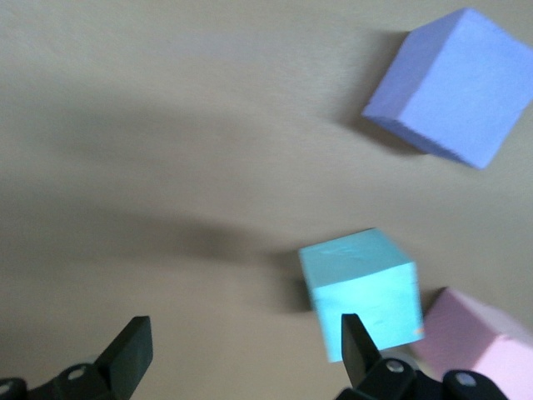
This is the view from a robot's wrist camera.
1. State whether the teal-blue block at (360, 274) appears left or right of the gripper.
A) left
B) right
B)
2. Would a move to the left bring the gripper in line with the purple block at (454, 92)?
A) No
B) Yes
A)
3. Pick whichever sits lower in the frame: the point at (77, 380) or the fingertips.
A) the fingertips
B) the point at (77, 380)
B)
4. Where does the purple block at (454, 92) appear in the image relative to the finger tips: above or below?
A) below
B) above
B)
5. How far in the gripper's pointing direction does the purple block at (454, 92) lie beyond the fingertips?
1.6 centimeters
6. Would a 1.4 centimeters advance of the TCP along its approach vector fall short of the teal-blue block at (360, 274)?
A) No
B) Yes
B)
